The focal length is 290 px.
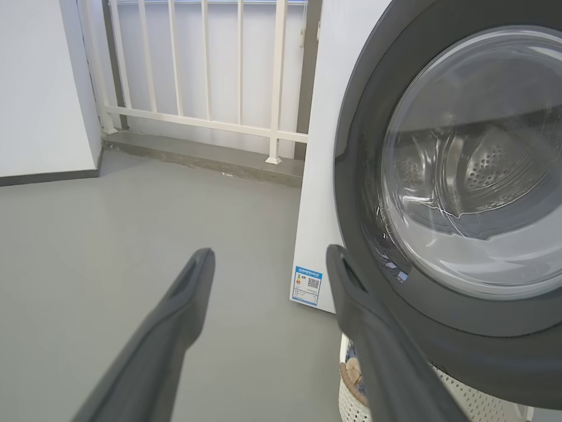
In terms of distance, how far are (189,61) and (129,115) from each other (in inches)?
22.70

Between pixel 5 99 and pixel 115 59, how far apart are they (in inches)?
21.98

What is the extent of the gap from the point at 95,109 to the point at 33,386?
145.0 cm

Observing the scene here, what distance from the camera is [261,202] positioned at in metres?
1.219

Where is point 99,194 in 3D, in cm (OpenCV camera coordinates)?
(-76.0, -7.0, 121.0)

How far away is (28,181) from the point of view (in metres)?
1.253

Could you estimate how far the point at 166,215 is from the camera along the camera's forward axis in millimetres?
1085

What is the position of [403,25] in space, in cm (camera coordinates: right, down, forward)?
(16.2, -24.5, 37.7)

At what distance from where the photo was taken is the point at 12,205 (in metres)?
1.091

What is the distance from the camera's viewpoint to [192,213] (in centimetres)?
111.2

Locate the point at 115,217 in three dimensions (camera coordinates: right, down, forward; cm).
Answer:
(-60.5, 2.4, 105.7)

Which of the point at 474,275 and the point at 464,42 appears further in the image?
the point at 474,275

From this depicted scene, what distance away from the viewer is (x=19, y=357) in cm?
56.3

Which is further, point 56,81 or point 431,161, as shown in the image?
point 56,81

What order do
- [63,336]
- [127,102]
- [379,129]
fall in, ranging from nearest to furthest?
[379,129] < [63,336] < [127,102]

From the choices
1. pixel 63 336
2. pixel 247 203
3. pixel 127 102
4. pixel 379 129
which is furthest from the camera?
pixel 127 102

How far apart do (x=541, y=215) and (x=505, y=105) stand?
19.4cm

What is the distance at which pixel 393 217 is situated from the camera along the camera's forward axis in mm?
541

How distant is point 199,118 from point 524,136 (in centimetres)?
133.6

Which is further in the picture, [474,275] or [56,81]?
[56,81]

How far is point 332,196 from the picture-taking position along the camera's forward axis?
557mm

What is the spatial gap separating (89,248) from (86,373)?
1.478 feet

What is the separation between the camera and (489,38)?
37.8cm
